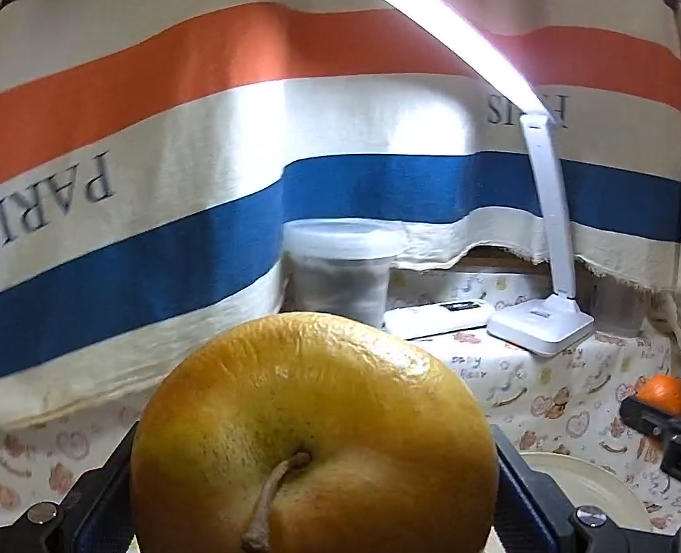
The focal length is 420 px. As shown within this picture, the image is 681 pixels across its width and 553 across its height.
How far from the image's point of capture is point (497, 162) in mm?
445

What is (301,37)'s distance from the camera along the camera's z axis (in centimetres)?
33.1

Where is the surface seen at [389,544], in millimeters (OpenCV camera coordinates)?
(8, 42, 57)

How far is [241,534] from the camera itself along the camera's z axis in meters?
0.057

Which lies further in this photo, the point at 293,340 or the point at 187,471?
the point at 293,340

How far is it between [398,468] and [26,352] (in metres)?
0.306

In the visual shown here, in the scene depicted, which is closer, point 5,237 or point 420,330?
point 5,237

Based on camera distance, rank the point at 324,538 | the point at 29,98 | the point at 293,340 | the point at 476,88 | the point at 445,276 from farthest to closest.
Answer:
the point at 445,276 → the point at 476,88 → the point at 29,98 → the point at 293,340 → the point at 324,538

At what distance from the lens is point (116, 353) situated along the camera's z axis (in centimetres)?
26.8

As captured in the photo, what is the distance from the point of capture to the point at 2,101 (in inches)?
7.86

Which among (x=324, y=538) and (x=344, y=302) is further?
(x=344, y=302)

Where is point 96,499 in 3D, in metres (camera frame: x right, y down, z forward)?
(-0.049, 0.044, 0.065)

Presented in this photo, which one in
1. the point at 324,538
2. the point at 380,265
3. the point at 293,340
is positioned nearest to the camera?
the point at 324,538

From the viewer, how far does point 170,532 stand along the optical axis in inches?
2.34

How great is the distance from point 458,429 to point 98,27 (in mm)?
333

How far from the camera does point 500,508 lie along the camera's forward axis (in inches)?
3.14

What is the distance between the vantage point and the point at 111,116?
0.826ft

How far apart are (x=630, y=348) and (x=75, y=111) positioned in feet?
1.952

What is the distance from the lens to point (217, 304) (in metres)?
0.287

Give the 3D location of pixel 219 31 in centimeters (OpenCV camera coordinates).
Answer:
(-8.1, -17.4, 25.1)

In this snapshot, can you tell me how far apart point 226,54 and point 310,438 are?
0.270 m

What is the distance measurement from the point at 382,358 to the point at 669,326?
0.562m

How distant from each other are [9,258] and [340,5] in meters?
0.350
